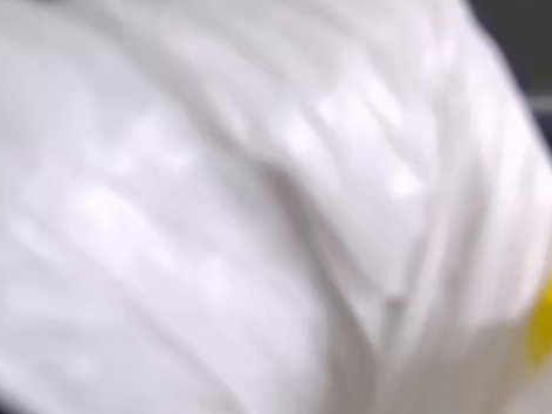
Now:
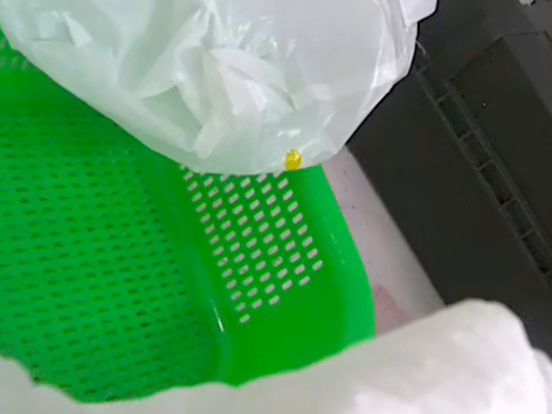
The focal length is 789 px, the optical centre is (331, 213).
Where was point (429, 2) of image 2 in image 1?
out of view
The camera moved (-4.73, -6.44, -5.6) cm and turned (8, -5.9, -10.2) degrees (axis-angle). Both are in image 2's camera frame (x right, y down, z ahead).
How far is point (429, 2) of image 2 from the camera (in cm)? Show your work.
Same point in image 1: out of view, so can't triangulate
Depth by eye ≈ 58.8 cm
